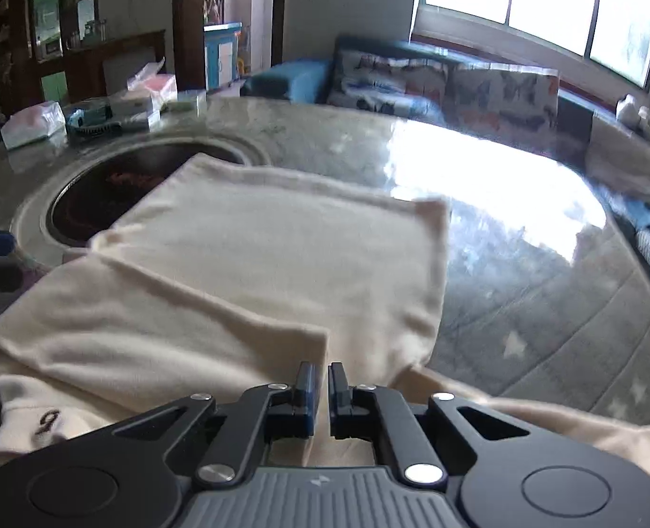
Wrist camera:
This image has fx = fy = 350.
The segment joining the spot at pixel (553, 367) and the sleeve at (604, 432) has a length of 6.9 cm.
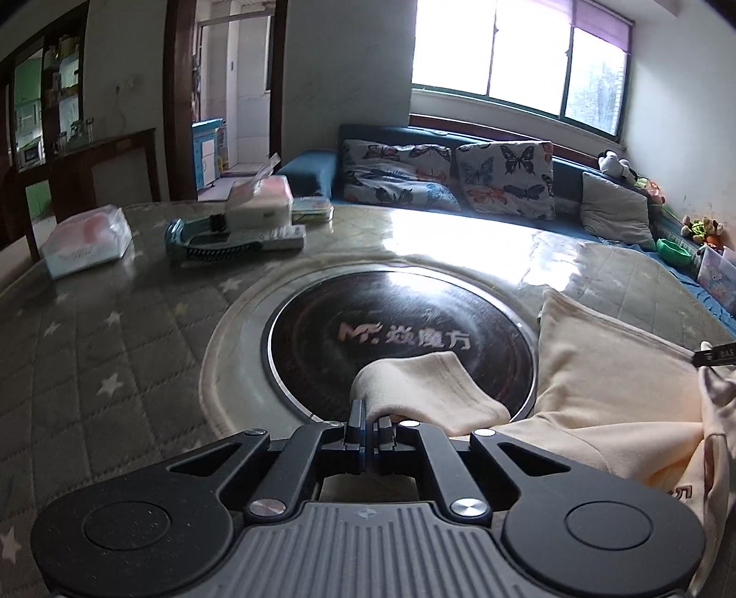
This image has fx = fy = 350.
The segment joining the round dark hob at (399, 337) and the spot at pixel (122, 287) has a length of 30.6 cm.
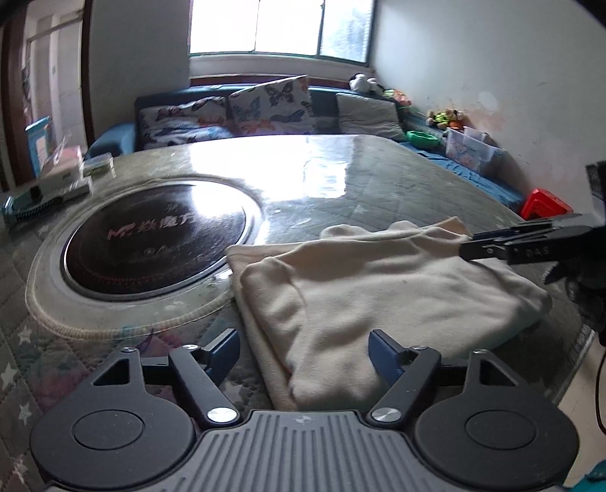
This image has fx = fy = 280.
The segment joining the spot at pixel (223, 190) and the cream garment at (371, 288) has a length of 24.8 cm.
